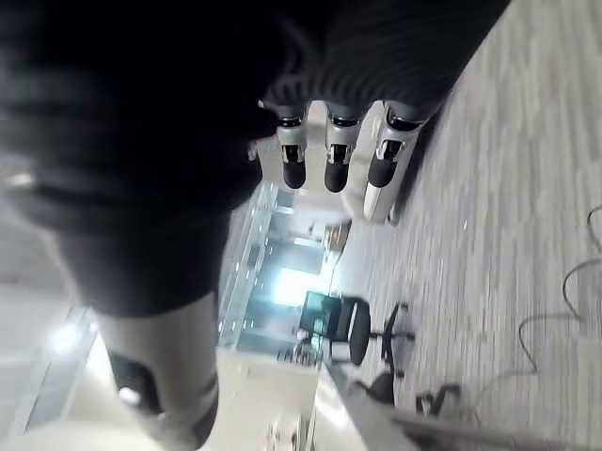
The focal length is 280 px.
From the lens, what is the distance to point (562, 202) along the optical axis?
0.908 metres

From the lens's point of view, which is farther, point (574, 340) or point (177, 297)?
point (574, 340)

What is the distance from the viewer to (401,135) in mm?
131

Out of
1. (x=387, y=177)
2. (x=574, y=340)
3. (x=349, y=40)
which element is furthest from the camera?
(x=574, y=340)

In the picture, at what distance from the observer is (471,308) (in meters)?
1.275

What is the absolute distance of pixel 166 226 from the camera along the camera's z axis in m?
0.054

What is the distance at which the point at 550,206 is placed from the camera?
946mm

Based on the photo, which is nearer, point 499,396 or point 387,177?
point 387,177

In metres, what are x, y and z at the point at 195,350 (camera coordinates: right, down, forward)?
(-0.025, 0.030, 0.073)

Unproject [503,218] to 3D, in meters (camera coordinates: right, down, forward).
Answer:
(0.868, -0.071, 1.172)

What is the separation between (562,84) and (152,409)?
4.690 feet

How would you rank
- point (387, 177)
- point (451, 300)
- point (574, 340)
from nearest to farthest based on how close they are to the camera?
point (387, 177), point (574, 340), point (451, 300)

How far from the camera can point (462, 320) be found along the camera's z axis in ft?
4.352

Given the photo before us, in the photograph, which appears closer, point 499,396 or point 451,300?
point 499,396

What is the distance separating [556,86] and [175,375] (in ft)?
4.729

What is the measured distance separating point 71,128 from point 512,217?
4.608 feet

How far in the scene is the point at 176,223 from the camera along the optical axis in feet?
0.178

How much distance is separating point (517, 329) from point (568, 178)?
0.530m

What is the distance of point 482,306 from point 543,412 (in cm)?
44.1

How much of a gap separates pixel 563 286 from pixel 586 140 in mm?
449

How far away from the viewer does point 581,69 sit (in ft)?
2.902

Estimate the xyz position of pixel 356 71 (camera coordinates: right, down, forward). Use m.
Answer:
(0.015, -0.040, 0.069)

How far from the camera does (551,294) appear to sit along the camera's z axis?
887 millimetres
